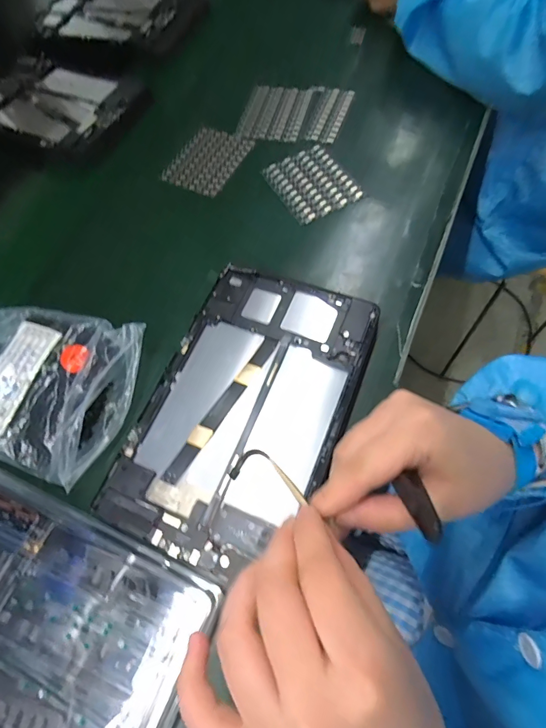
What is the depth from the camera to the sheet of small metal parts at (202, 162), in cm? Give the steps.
Edges: (161, 180), (254, 143)
Actual size parallel to the image plane ≈ 12.1 cm
Size in pixels = √((254 - 161)² + (180 - 143)²) = 100 px
Focal length ≈ 390 px
Depth = focal length × actual size / size in pixels = 390 × 12.1 / 100 = 47.2 cm
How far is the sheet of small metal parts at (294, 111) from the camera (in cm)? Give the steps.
Edges: (243, 112), (345, 116)
Actual size parallel to the image plane ≈ 12.8 cm
Size in pixels = √((345 - 243)² + (116 - 112)²) = 102 px
Depth = focal length × actual size / size in pixels = 390 × 12.8 / 102 = 48.9 cm
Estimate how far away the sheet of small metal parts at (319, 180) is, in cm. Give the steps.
Edges: (262, 171), (363, 196)
Actual size parallel to the image plane ≈ 11.7 cm
Size in pixels = √((363 - 262)² + (196 - 171)²) = 104 px
Depth = focal length × actual size / size in pixels = 390 × 11.7 / 104 = 43.9 cm
